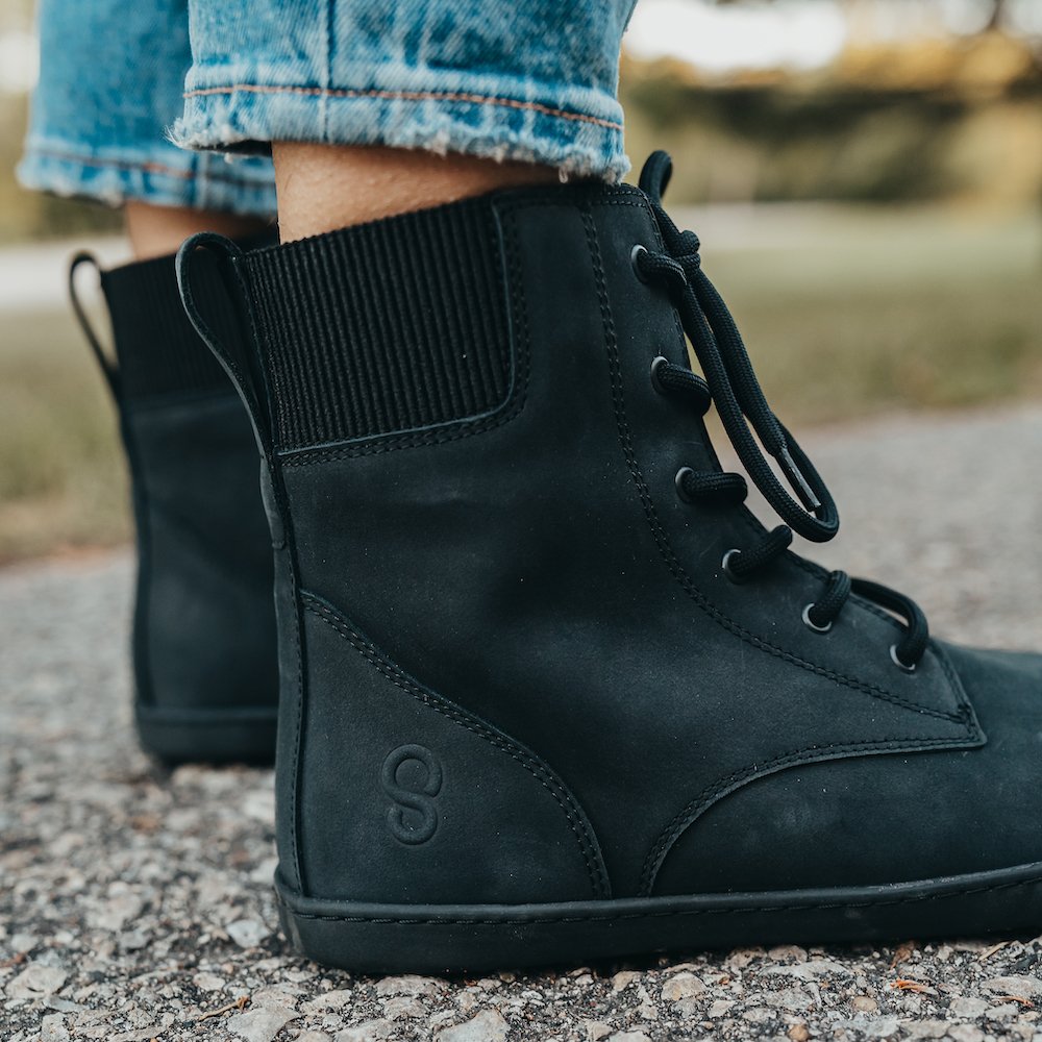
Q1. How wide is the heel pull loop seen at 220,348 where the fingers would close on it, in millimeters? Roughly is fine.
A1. 13 mm

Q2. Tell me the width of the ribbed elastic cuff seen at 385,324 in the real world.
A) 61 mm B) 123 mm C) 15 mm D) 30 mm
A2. A) 61 mm

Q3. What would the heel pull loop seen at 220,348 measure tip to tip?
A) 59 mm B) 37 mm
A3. A) 59 mm

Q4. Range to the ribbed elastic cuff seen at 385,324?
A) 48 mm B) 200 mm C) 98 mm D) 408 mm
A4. D) 408 mm

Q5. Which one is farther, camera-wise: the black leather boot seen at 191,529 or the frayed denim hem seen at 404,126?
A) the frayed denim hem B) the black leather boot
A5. B) the black leather boot

